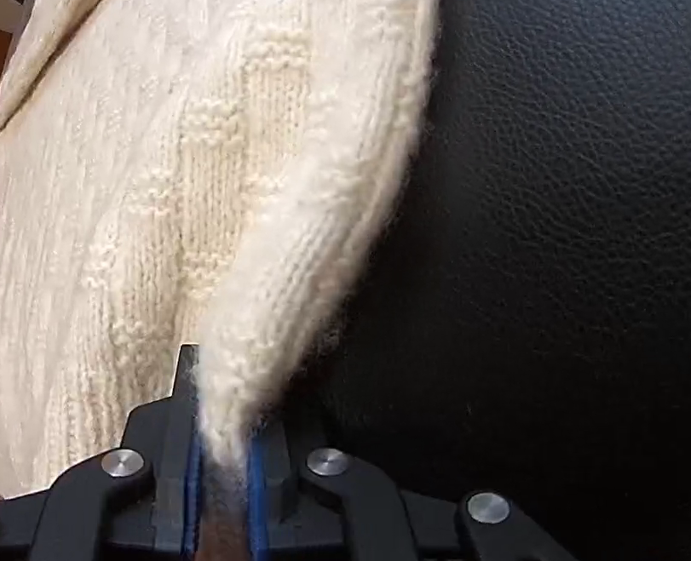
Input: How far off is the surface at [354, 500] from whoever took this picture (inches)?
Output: 3.0 inches.
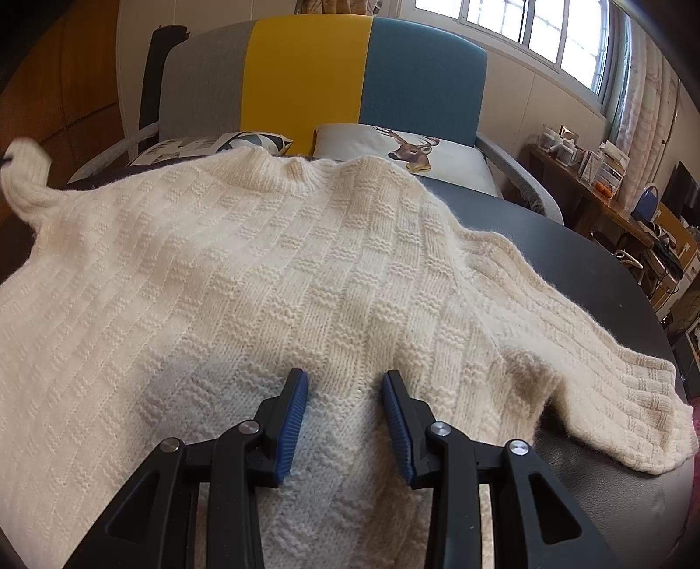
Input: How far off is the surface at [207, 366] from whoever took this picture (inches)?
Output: 4.6 inches.
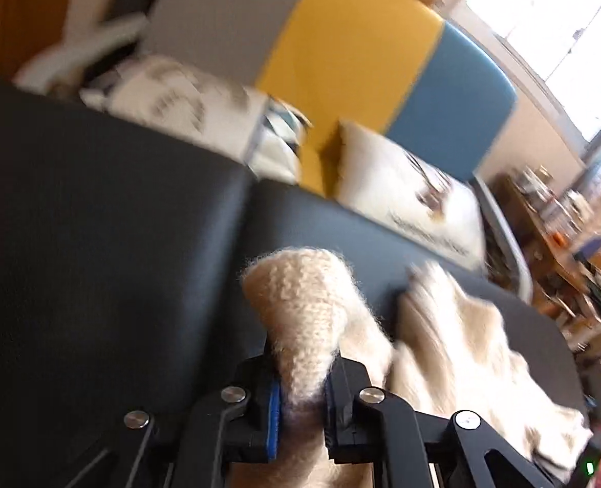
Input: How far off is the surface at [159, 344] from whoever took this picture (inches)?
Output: 8.6 inches.
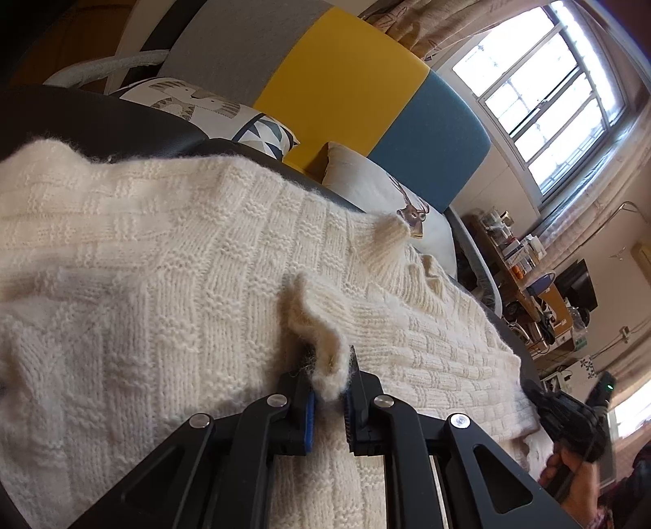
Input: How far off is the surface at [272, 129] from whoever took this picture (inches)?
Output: 19.7 inches.
